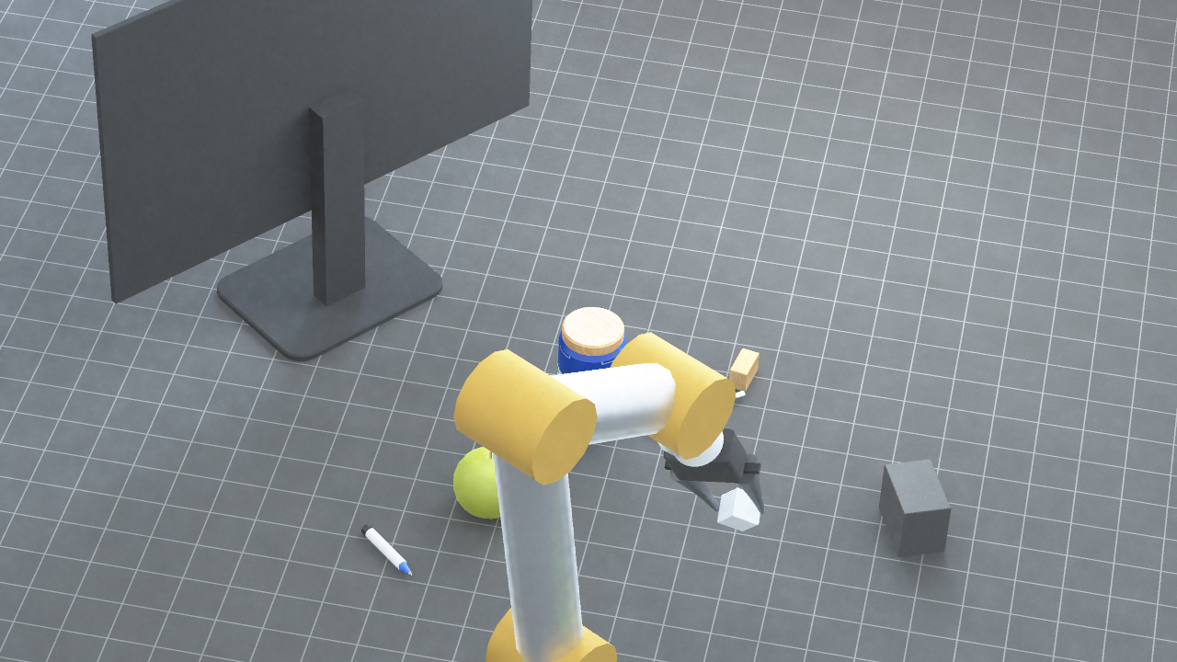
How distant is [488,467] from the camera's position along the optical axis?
137.64 inches

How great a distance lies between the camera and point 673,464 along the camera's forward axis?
325.2 centimetres

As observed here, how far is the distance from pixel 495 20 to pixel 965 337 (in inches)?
25.36

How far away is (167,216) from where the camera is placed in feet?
11.654

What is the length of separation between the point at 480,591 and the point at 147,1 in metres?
1.115

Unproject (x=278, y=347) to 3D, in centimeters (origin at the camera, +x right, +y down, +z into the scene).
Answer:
(-34.7, 1.8, 371.9)

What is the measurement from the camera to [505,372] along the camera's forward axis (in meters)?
2.932

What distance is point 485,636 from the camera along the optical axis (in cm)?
341.0

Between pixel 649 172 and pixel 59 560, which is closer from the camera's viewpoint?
pixel 59 560

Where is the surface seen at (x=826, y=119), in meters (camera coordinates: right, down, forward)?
(0.292, -0.259, 4.080)

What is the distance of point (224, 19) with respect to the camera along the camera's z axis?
3447 mm

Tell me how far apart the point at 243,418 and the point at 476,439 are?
746mm

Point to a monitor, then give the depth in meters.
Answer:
(290,143), 3.619 meters

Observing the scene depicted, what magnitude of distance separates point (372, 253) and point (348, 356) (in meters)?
0.169

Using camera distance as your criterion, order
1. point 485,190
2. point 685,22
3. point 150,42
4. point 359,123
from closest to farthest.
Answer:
1. point 150,42
2. point 359,123
3. point 485,190
4. point 685,22

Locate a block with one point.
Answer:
[744, 369]

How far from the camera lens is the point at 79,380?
3678 millimetres

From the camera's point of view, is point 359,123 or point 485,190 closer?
point 359,123

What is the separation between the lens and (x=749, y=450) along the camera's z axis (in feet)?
11.922
